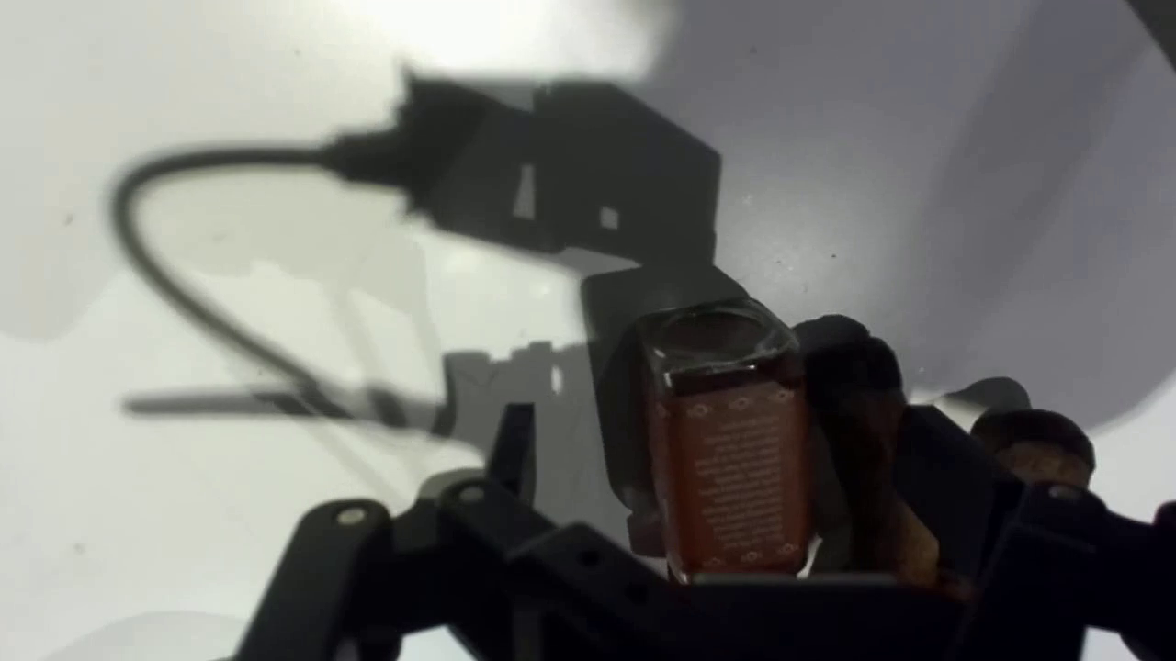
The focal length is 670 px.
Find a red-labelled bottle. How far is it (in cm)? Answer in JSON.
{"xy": [729, 477], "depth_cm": 19.4}
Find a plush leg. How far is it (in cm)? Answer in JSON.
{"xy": [865, 419], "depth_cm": 20.4}
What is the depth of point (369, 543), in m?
0.101
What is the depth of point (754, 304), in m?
0.216
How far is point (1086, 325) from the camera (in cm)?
24.1
